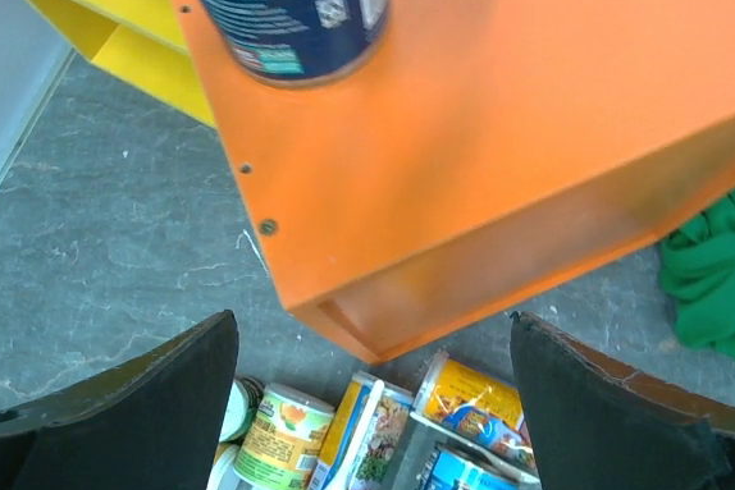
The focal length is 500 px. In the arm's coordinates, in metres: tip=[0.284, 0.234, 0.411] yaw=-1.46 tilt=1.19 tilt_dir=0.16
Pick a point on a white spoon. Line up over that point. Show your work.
White spoon: pixel (348, 462)
Where the gripper would land: (417, 394)
Error right in the picture ≈ -0.062 m
Error up in the picture ≈ -0.061 m
Picture right, in the arm's axes = (cos(yaw), sin(yaw)) = (cos(-1.46), sin(-1.46)) = (0.111, -0.994)
Picture up, in the arm's axes = (-sin(yaw), cos(yaw)) = (0.994, 0.111)
Move = error right × picture right + error up × picture up = -0.062 × (0.111, -0.994) + (-0.061) × (0.994, 0.111) = (-0.068, 0.055) m
Target = tip + move = (0.284, 0.234) + (-0.068, 0.055) = (0.216, 0.289) m
Length of the move = √((-0.068)² + 0.055²) = 0.087 m
Lined up before the move (within 0.02 m)? 0.087 ≥ 0.02, so no
